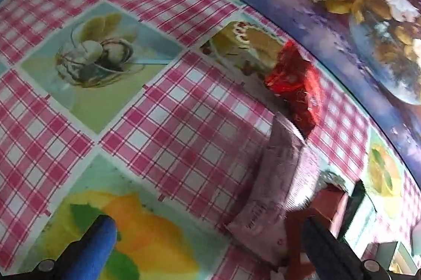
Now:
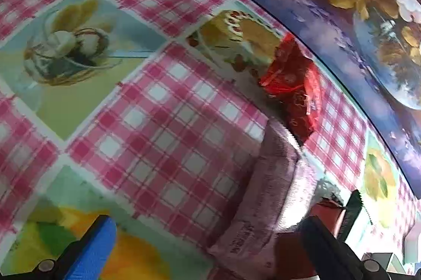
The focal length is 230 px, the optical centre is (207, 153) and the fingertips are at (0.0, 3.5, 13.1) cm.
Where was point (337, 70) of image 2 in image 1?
[338, 72]
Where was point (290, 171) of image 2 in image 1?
[295, 157]
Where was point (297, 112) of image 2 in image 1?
[300, 109]
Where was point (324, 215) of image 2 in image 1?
[329, 199]
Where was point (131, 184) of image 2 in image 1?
[157, 171]
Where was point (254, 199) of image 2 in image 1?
[265, 181]
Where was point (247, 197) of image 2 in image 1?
[258, 180]
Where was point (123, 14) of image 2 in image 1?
[143, 26]
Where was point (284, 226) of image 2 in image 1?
[293, 205]
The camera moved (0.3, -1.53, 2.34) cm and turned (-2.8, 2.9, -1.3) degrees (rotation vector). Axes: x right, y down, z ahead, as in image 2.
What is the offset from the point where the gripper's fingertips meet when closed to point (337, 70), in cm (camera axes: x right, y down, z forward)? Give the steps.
Match in image 1: (338, 72)
Lens distortion: too large to triangulate
Depth ~ 25.2 cm
Right of the camera ~ 17.1 cm
Down from the camera ~ -10.9 cm
Offset = (right, down, depth) - fingertips = (17.1, -10.9, 25.2) - (0.0, 3.5, 13.1) = (17.1, -14.4, 12.1) cm
Between the fingers? no
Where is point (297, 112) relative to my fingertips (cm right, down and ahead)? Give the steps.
Match in image 1: (300, 109)
Lens distortion: too large to triangulate
Depth ~ 17.3 cm
Right of the camera ~ 7.3 cm
Down from the camera ~ -3.3 cm
Offset = (right, down, depth) - fingertips = (7.3, -3.3, 17.3) - (0.0, 3.5, 13.1) = (7.3, -6.8, 4.2) cm
Between the fingers? no
